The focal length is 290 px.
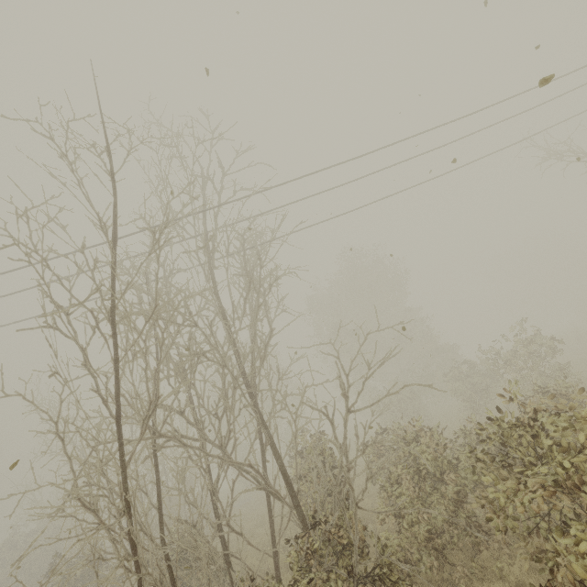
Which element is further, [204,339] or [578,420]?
[204,339]

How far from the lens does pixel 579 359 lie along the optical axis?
63.3 ft

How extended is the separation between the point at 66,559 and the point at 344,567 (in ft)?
53.8

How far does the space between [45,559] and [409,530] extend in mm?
26575

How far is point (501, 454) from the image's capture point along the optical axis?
512 centimetres

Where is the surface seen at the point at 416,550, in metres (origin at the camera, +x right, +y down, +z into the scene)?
(2.71, 5.66, 6.45)

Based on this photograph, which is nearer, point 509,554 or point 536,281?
point 509,554

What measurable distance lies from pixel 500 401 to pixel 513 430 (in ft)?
56.8

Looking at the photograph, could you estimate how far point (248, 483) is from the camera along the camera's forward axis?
2836cm

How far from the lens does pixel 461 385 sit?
1822cm

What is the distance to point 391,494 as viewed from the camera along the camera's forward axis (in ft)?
24.0

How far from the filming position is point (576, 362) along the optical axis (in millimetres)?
20531

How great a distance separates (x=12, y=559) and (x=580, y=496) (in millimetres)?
32994

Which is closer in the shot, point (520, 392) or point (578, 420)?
point (578, 420)

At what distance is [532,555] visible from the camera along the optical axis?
4766 millimetres

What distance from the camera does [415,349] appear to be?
26266mm

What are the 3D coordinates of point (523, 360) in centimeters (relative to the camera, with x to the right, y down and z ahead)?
(1111, 326, 1419)

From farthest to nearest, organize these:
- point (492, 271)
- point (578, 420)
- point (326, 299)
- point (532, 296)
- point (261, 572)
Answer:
point (492, 271), point (532, 296), point (326, 299), point (261, 572), point (578, 420)

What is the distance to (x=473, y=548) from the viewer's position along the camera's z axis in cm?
668

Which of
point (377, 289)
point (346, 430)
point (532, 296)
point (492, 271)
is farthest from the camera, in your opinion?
point (492, 271)
